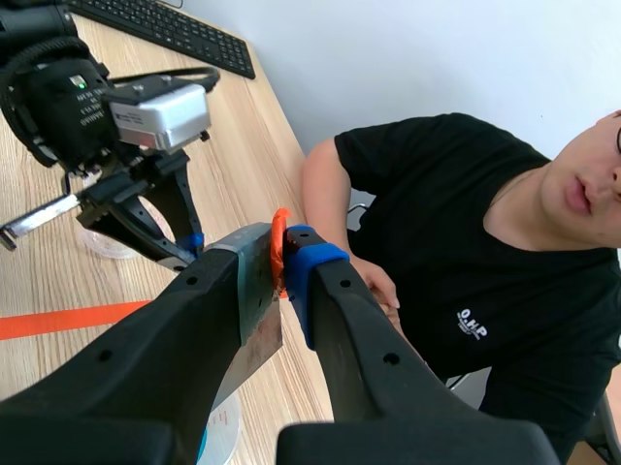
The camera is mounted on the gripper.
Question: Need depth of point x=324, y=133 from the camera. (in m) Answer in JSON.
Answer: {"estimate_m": 1.007}

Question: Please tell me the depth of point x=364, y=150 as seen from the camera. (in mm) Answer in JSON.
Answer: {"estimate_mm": 668}

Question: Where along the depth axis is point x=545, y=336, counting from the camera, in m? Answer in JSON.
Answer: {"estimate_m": 0.535}

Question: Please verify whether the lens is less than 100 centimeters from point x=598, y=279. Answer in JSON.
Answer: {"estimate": true}

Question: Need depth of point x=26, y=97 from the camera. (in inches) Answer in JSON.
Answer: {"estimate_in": 9.5}

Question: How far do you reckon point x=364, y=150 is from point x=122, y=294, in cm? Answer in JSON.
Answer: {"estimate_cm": 44.6}

